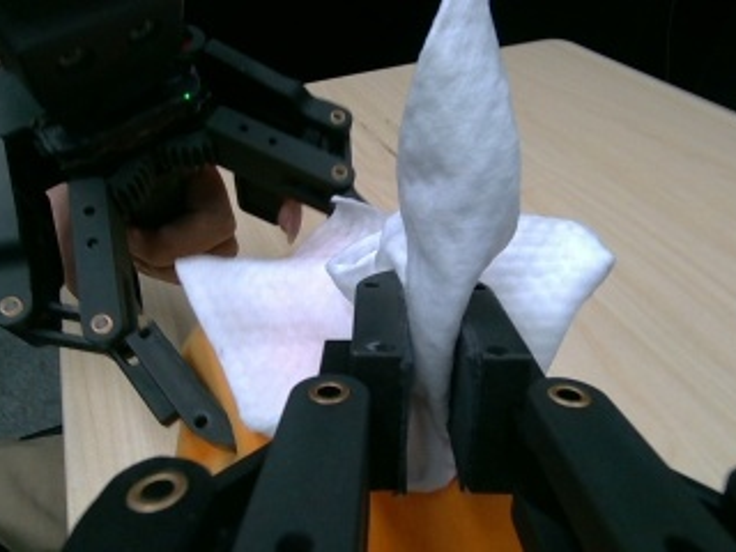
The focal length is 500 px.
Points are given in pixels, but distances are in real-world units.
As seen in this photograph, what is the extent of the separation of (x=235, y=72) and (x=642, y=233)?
29.7cm

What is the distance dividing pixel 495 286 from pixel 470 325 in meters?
0.019

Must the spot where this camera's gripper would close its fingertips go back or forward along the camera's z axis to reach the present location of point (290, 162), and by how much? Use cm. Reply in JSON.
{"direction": "forward", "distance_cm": 4.0}

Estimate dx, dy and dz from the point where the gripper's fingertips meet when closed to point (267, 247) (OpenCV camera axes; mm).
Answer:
(-76, -26, 225)

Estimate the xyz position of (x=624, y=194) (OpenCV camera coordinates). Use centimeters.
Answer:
(19.6, -6.2, 37.9)

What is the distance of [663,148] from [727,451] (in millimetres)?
296

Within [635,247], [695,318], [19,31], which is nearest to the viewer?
[19,31]

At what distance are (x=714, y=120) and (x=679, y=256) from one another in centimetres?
23.3

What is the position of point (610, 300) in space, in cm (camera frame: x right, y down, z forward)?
(14.5, 1.4, 29.7)

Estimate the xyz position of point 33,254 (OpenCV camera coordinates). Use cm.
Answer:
(-9.2, -0.6, 13.6)

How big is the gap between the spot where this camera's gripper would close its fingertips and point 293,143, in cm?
7.3

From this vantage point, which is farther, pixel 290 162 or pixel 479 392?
pixel 290 162

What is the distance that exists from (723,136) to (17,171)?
0.529 m

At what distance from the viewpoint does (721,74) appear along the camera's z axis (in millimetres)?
1363

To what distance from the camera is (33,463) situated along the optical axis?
0.303 meters

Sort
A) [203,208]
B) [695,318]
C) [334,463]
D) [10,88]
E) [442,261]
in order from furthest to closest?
[695,318], [203,208], [10,88], [442,261], [334,463]

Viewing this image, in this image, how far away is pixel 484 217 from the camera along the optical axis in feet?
0.238

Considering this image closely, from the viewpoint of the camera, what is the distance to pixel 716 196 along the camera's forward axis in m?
0.376

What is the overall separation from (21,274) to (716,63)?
1714 millimetres

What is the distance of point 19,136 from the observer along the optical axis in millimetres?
143

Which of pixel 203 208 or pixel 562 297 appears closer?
pixel 562 297

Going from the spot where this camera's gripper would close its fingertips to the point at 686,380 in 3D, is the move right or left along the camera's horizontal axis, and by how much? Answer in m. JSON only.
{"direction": "right", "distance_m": 0.154}

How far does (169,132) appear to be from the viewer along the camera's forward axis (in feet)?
0.509

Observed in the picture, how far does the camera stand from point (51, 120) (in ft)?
0.476

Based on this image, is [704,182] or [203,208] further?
[704,182]

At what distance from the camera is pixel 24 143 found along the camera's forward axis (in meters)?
0.144

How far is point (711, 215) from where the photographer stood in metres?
0.360
